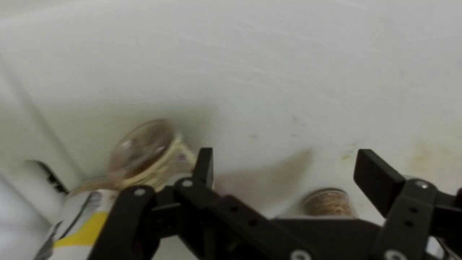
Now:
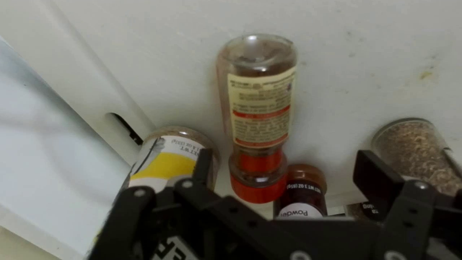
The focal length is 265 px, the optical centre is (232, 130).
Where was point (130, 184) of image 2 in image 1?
[54, 253]
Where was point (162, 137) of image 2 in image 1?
[98, 191]
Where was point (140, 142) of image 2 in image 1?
[64, 189]
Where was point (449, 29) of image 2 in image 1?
[365, 127]
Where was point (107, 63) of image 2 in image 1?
[43, 106]
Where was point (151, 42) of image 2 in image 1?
[103, 95]
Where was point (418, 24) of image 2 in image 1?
[345, 120]
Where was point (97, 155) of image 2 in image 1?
[0, 199]
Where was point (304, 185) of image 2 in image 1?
hidden
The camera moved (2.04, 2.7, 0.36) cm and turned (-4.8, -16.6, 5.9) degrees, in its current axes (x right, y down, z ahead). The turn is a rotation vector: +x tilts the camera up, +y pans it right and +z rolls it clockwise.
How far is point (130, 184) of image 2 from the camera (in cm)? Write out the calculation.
In image 1: (54, 253)
Lens distortion: small
Corrected for the turn = (54, 253) rotated by (4.8, 16.6, -5.9) degrees = (163, 225)
Disparity in y = 225 − 184 = 41 px
Pixels from centre = 225 − 130 = 95 px
Depth = (focal length × move down − pixels from centre × move ahead) / disparity = (265 × 2.7 − 95 × 0.36) / 41 = (715.5 − 34.2) / 41 = 681.3 / 41 = 16.6 cm
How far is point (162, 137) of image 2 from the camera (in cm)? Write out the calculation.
In image 1: (98, 191)
Lens distortion: small
Corrected for the turn = (98, 191) rotated by (4.8, 16.6, -5.9) degrees = (190, 172)
Disparity in y = 172 − 137 = 35 px
Pixels from centre = 172 − 130 = 42 px
Depth = (focal length × move down − pixels from centre × move ahead) / disparity = (265 × 2.7 − 42 × 0.36) / 35 = (715.5 − 15.12) / 35 = 700.38 / 35 = 20.0 cm
